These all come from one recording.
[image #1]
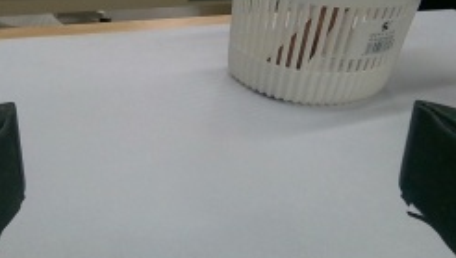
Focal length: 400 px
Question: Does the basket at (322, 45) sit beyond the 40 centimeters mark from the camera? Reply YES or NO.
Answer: NO

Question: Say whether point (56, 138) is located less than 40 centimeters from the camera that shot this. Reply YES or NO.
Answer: YES

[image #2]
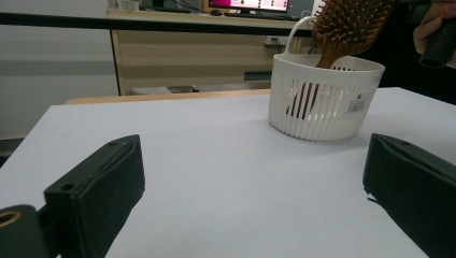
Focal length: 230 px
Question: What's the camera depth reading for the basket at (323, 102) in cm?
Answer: Roughly 29.5 centimeters.

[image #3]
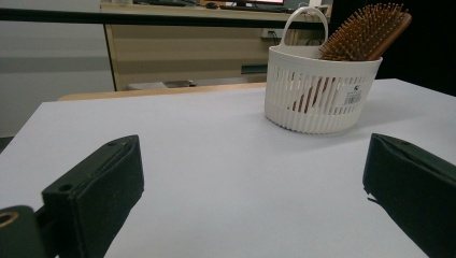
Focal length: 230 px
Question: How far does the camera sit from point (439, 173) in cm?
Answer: I'd say 6.2 centimeters.

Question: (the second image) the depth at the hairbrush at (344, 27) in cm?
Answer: 29.8 centimeters.

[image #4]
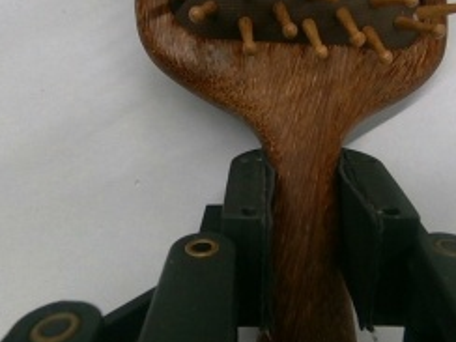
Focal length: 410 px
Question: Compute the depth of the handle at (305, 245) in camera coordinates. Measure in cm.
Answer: The depth is 8.2 centimeters.

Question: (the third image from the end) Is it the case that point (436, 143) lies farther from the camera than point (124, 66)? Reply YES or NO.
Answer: NO

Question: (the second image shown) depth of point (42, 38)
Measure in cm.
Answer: Looks like 109.9 centimeters.

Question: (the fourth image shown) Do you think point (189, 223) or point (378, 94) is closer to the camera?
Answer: The closer one is point (378, 94).

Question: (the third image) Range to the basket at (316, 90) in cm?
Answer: Its depth is about 28.9 centimeters.

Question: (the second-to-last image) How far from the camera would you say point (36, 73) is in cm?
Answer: 113.9 centimeters or so.

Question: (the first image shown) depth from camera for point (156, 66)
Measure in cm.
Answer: Its depth is about 36.7 centimeters.

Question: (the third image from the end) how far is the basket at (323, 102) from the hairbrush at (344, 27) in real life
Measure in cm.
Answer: My estimate is 10.2 centimeters.

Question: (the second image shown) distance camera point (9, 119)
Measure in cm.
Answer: I'd say 118.0 centimeters.

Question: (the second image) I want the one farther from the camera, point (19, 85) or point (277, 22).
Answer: It would be point (277, 22).

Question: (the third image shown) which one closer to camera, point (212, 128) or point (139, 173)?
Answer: Point (139, 173) is closest.

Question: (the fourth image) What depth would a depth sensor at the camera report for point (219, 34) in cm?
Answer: That's 8.5 centimeters.

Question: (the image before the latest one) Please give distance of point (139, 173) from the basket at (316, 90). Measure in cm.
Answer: Around 25.6 centimeters.

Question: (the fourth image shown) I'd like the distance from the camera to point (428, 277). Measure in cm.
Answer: It's 6.1 centimeters away.

